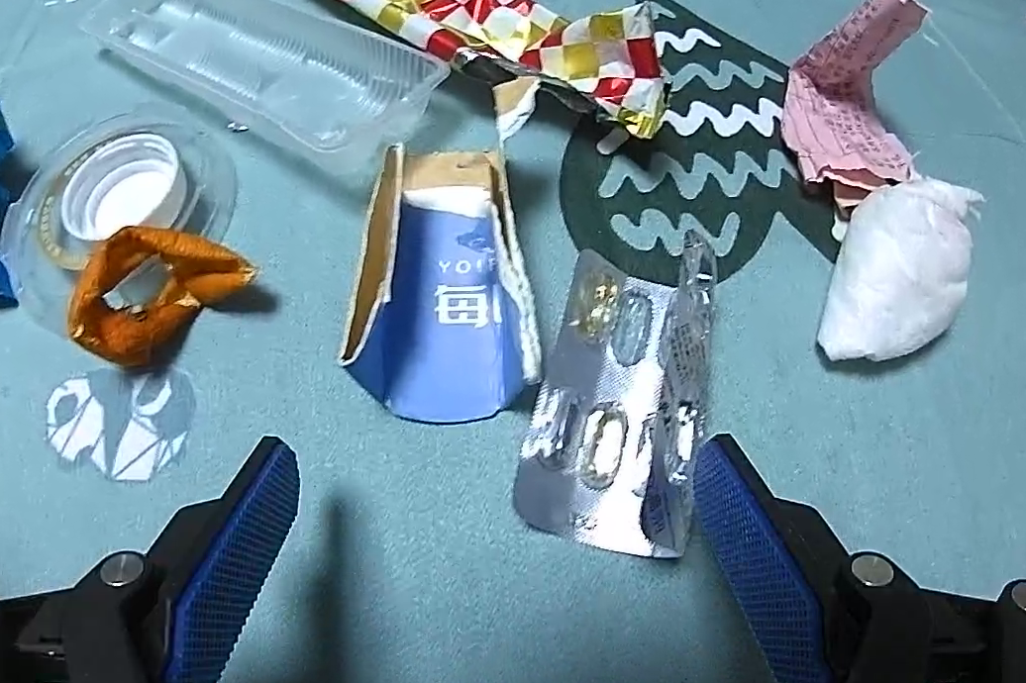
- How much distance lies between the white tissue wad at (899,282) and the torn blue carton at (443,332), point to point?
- Estimated: 12.9 centimeters.
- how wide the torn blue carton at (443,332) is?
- 4.1 centimeters or so.
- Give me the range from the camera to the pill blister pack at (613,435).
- Around 14.4 centimeters.
